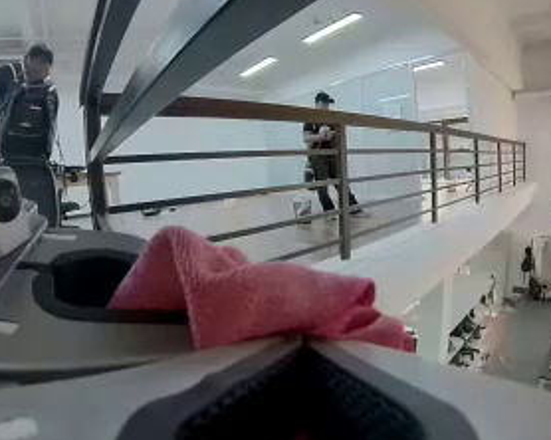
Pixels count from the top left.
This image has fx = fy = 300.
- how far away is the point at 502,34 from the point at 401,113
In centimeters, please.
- 232.2 cm.
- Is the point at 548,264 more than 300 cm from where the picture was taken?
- Yes.
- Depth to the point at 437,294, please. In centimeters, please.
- 229.2 cm.
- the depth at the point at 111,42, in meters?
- 0.417 m.
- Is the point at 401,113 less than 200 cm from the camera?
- No.
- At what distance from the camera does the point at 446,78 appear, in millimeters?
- 3930 mm.
